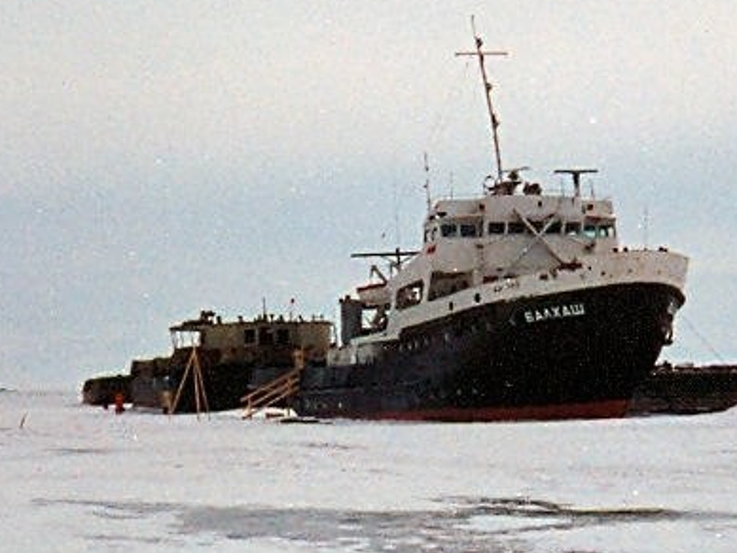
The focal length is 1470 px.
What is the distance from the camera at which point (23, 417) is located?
195 ft

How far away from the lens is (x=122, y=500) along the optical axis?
623 inches

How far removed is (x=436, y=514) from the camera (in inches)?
558

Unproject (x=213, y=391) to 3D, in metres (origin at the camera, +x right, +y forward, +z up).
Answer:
(-6.84, 64.87, -5.08)

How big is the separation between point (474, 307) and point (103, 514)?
86.5 feet

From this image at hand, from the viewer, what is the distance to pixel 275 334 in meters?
70.3

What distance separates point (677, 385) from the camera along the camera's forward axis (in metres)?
54.4

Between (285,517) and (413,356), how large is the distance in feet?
98.3

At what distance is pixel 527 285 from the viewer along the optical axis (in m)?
38.8

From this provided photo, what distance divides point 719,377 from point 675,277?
50.6 feet

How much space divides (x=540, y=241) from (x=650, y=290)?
18.6ft

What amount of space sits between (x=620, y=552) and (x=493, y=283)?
95.2ft

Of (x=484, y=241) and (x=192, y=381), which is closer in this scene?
(x=484, y=241)

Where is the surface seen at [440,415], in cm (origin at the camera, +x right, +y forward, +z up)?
(208, 4221, -402)

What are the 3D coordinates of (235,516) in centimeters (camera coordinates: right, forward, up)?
(-128, 1407, -231)

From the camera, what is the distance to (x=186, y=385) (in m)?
64.4

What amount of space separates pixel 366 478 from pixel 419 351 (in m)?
24.1

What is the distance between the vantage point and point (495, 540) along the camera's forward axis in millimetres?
11919

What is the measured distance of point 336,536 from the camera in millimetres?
12217
